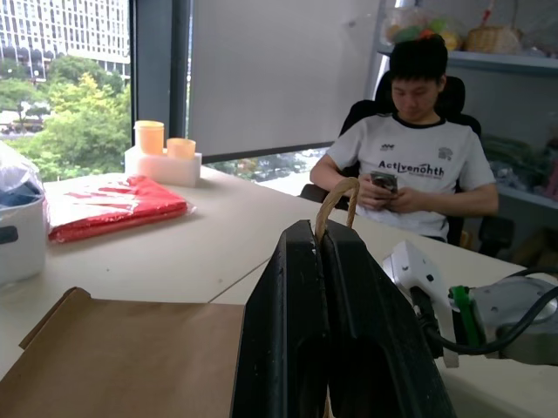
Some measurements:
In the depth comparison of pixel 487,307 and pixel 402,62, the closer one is pixel 487,307.
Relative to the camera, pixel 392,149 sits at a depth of 1004 millimetres.
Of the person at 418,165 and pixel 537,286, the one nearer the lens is pixel 537,286.
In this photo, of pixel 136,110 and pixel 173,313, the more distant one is pixel 136,110.
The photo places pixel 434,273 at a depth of 296 millimetres.
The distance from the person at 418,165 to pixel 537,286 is 765 millimetres.
